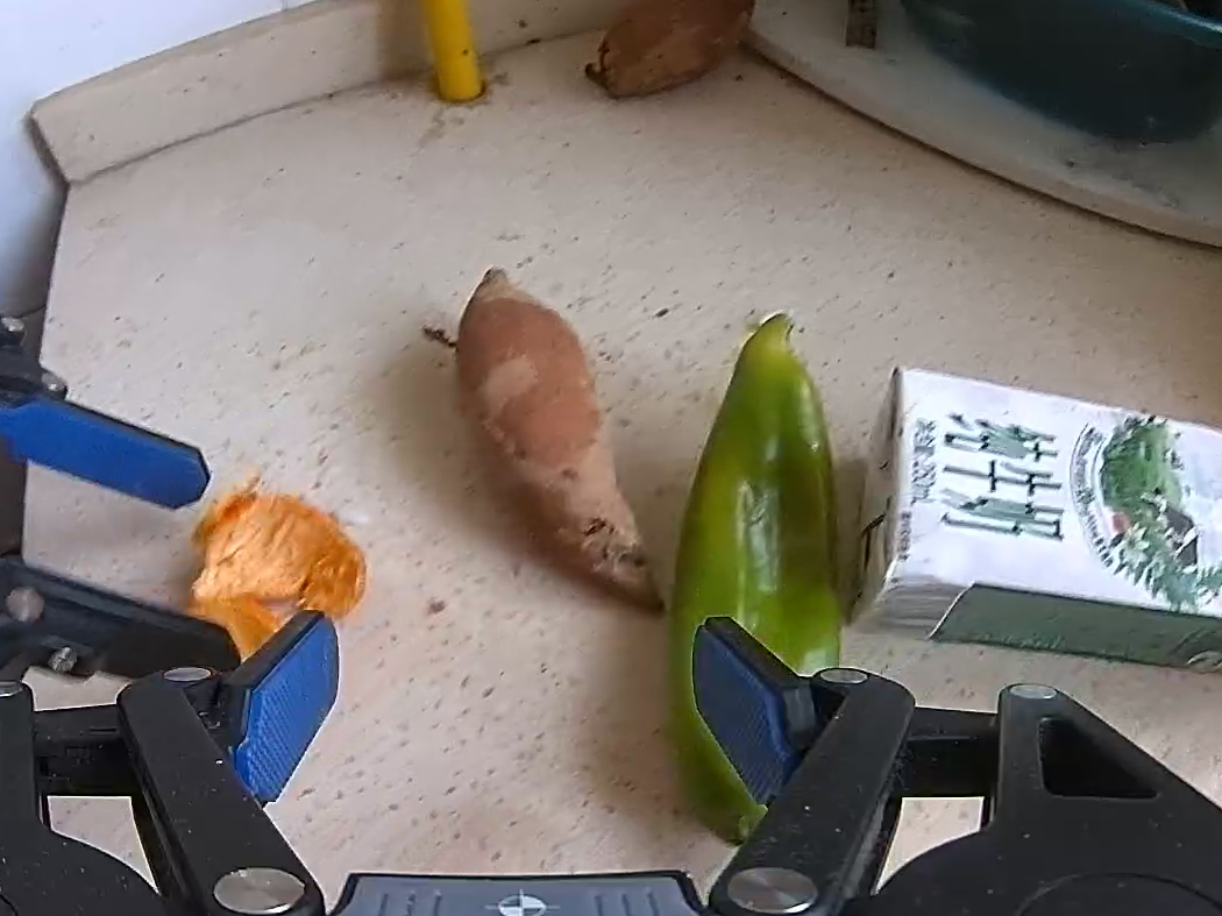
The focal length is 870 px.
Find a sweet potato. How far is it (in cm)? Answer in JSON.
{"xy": [545, 437], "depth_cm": 18.8}
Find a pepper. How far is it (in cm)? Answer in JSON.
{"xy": [750, 530], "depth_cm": 17.5}
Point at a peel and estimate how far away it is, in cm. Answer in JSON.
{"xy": [279, 555], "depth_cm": 17.6}
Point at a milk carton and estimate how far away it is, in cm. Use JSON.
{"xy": [1093, 518], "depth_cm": 15.0}
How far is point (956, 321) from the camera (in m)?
0.238
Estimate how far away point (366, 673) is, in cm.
18.2
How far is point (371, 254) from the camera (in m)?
0.273
